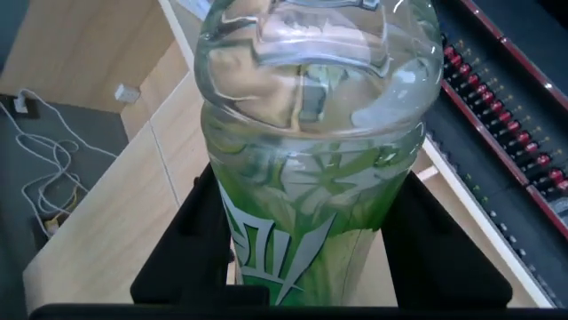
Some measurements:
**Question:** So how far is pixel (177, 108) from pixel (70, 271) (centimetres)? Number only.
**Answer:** 53.3

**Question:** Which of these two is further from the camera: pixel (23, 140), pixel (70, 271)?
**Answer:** pixel (23, 140)

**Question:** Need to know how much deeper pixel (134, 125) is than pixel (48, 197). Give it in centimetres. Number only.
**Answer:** 38.0

